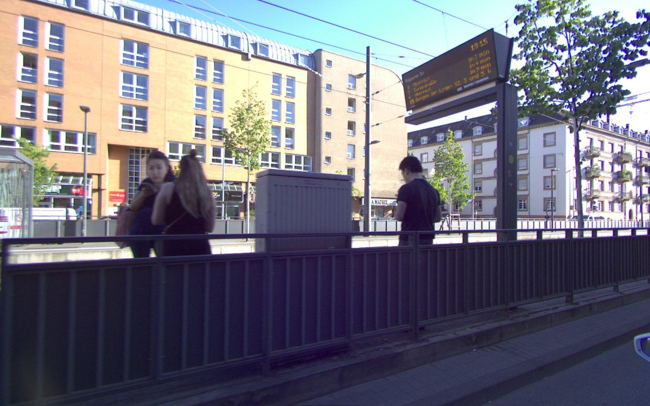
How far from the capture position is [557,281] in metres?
4.40

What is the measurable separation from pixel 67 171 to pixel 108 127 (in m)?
8.19

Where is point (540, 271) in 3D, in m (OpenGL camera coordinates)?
(2.67, -0.80, -4.17)

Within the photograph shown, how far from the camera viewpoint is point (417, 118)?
214 inches

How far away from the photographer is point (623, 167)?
59.4 m

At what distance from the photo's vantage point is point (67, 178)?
32.2 meters

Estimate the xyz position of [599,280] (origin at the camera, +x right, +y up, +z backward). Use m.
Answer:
(4.06, -1.08, -4.98)

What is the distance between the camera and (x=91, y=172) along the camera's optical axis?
28.0m

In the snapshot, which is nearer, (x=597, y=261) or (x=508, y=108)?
(x=508, y=108)

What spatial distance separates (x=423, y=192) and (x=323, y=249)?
1.19 metres

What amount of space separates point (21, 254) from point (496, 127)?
1093cm

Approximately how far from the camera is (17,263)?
8390 mm

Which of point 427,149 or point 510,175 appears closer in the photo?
point 510,175

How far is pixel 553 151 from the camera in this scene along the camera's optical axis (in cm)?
5009

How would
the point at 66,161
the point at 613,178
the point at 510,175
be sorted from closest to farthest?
the point at 510,175 → the point at 66,161 → the point at 613,178

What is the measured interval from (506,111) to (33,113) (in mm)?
36168

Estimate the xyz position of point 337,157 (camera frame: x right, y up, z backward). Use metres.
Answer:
(1.19, 5.39, -39.22)

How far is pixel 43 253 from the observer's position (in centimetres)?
864

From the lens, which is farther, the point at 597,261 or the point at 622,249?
the point at 622,249

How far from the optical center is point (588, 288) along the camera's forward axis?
5105 millimetres

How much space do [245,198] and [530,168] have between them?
59.9 meters

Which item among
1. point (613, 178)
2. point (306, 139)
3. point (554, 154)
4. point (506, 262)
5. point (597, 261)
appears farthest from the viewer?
point (613, 178)

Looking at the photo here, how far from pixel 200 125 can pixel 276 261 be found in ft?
87.6
